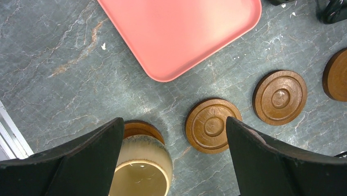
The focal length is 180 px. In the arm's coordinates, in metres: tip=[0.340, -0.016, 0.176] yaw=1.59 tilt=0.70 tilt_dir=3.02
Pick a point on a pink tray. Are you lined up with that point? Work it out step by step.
Pink tray: pixel (180, 37)
Where the gripper would land if lowered straight down: (163, 91)
Offset right in the image ≈ 0.029 m
Offset up in the image ≈ 0.090 m
Image right, in the arm's axes = (cos(yaw), sin(yaw)) = (cos(1.59), sin(1.59)) = (-0.019, 1.000)
Image up, in the arm's axes = (-sin(yaw), cos(yaw)) = (-1.000, -0.019)
Move = offset right × image right + offset up × image up = 0.029 × (-0.019, 1.000) + 0.090 × (-1.000, -0.019) = (-0.091, 0.027) m
New position = tip + move = (0.340, -0.016) + (-0.091, 0.027) = (0.249, 0.011) m
Length of the move = √((-0.091)² + 0.027²) = 0.095 m
Lined up (within 0.02 m)? 0.095 ≥ 0.02, so no
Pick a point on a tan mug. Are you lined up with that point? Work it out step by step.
Tan mug: pixel (140, 172)
Where the gripper would land if lowered straight down: (163, 91)
Offset right in the image ≈ -0.042 m
Offset up in the image ≈ -0.118 m
Image right, in the arm's axes = (cos(yaw), sin(yaw)) = (cos(1.59), sin(1.59)) = (-0.019, 1.000)
Image up, in the arm's axes = (-sin(yaw), cos(yaw)) = (-1.000, -0.019)
Move = offset right × image right + offset up × image up = -0.042 × (-0.019, 1.000) + (-0.118) × (-1.000, -0.019) = (0.119, -0.040) m
New position = tip + move = (0.340, -0.016) + (0.119, -0.040) = (0.459, -0.056) m
Length of the move = √(0.119² + (-0.040)²) = 0.126 m
Lined up (within 0.02 m)? 0.126 ≥ 0.02, so no
